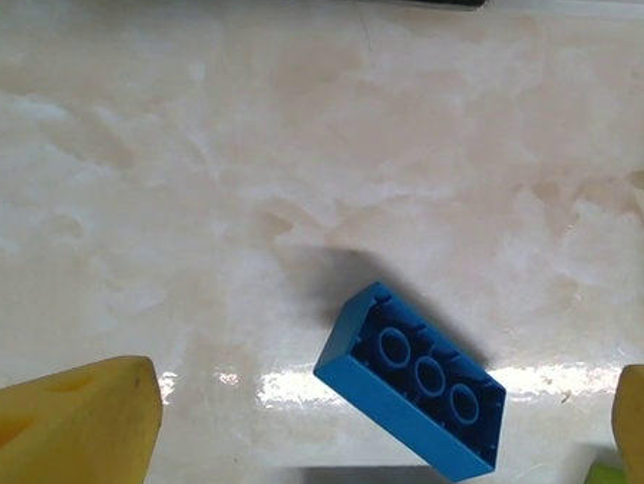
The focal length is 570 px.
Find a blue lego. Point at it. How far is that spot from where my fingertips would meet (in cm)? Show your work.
Where the fingertips would meet: pixel (388, 389), depth ~ 9.4 cm
Blue lego: pixel (390, 364), depth ~ 17.7 cm
Forward = object depth - fingertip depth = 17.7 - 9.4 = 8.3 cm
Right of the fingertips ~ 0.1 cm
Down from the fingertips ~ 2.2 cm
Distance = sqrt(forward**2 + right**2 + down**2) = sqrt(8.3**2 + 0.1**2 + 2.2**2) = 8.6 cm
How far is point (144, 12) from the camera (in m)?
0.177
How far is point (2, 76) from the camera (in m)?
0.175
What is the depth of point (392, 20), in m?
0.185
